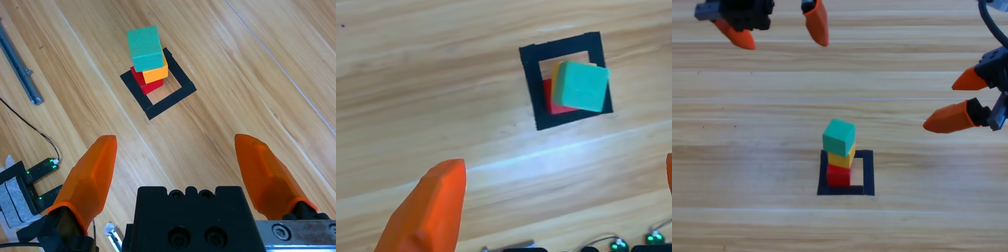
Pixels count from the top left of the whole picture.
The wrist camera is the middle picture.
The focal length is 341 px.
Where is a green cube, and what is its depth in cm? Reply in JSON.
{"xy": [581, 85], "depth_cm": 34.1}
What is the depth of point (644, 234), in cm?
47.4
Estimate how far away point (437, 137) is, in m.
0.413
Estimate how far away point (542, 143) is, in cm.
43.3
